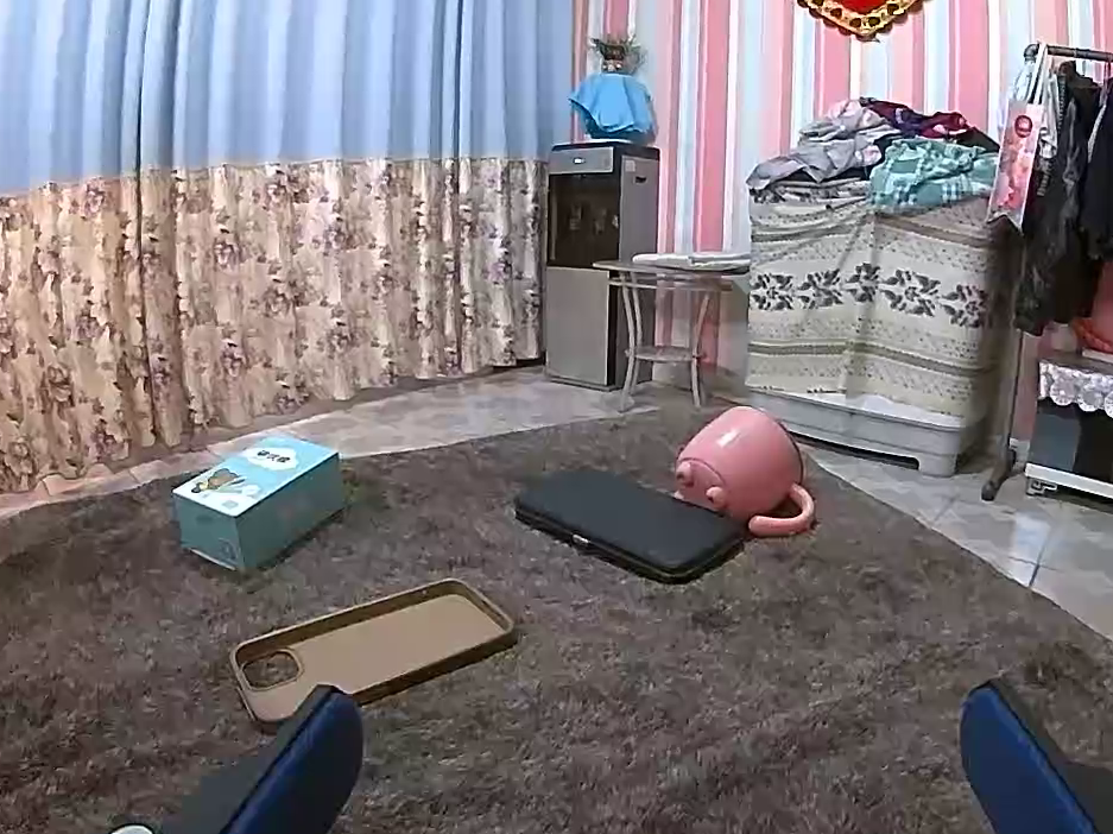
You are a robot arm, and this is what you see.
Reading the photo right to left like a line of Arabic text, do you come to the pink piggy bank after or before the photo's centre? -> before
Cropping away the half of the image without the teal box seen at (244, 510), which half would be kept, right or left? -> left
